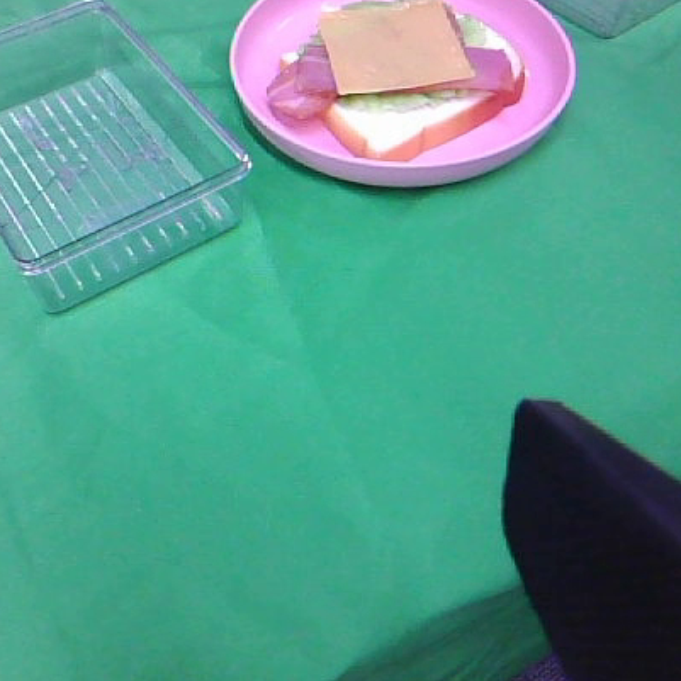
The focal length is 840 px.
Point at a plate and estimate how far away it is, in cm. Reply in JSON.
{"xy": [282, 17], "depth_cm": 57.5}
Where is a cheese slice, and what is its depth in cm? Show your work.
Pixel: (403, 43)
Endpoints: (330, 57), (458, 35)
Size in the image = √((458 - 330)² + (57 - 35)²) = 130 px
Physical size ≈ 8.0 cm
Distance from the camera = focal length × physical size / size in the image = 840 × 8.0 / 130 = 51.7 cm
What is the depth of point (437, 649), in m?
0.35
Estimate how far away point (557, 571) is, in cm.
10.5
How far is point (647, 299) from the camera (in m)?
0.43
